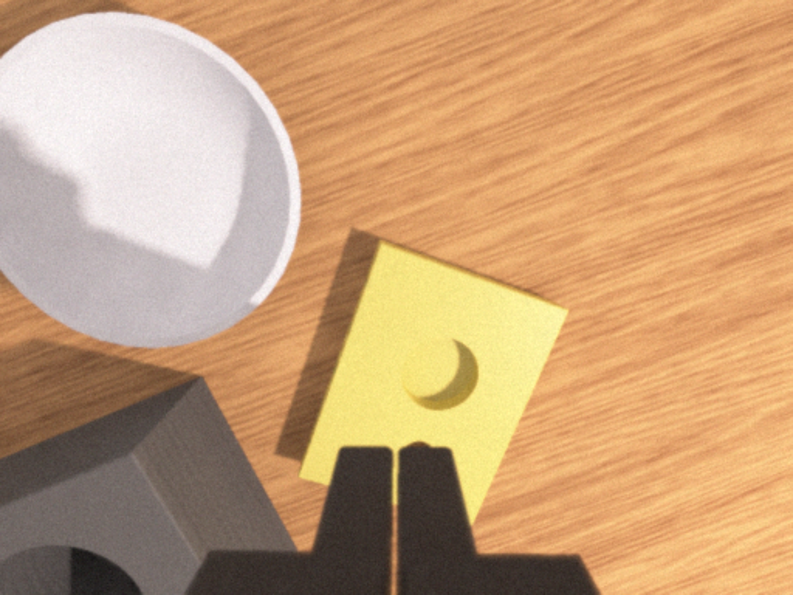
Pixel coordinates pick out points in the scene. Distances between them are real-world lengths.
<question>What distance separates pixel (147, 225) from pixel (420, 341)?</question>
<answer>102 mm</answer>
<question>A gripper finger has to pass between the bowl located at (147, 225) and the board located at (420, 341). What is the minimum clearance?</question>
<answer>28 mm</answer>
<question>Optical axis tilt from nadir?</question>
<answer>13°</answer>
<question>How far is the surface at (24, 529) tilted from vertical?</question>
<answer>90°</answer>
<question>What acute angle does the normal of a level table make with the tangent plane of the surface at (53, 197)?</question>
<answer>48°</answer>
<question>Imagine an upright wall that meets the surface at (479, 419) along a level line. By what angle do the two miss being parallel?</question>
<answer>90°</answer>
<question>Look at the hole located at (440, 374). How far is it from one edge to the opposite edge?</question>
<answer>28 mm</answer>
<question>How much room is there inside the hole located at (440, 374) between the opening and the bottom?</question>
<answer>8 mm</answer>
